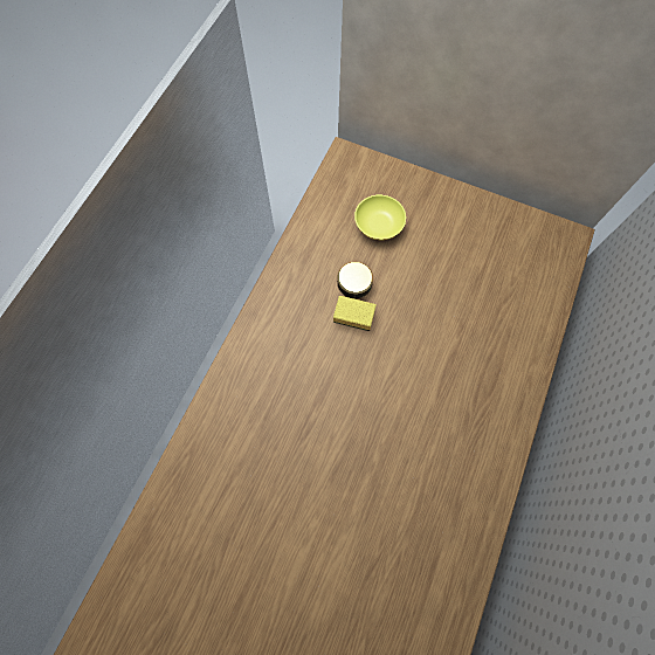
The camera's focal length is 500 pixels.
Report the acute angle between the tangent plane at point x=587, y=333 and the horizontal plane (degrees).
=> 90°
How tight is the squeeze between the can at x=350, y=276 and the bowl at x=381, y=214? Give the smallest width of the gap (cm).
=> 7.2 cm
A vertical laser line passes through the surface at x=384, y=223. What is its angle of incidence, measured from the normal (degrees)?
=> 0°
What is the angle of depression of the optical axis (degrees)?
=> 69°
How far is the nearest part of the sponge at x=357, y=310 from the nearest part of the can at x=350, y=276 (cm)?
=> 1.2 cm
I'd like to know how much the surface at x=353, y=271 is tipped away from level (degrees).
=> 0°
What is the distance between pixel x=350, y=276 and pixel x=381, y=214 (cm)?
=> 21.2 cm
